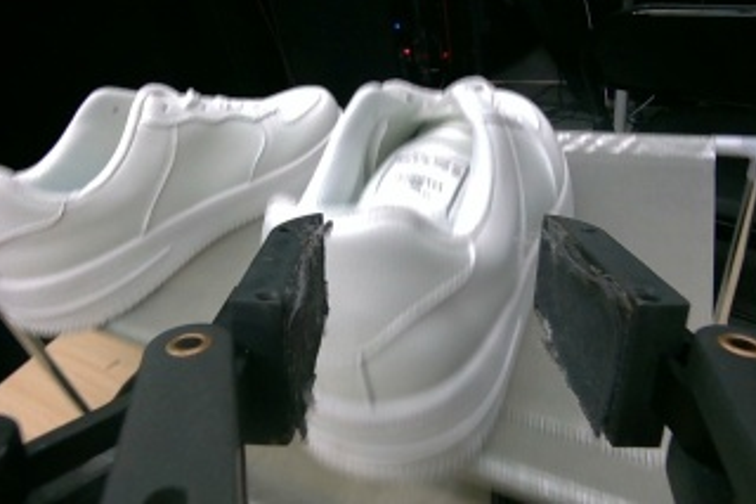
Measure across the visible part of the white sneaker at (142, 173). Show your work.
Physical span: about 12.3 cm
Edge pixels: (99, 91), (188, 261)
Span in pixels = sqrt((188 - 99)^2 + (261 - 91)^2) = 192 px
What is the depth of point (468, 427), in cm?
19.8
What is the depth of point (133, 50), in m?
1.239
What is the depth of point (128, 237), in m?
0.290
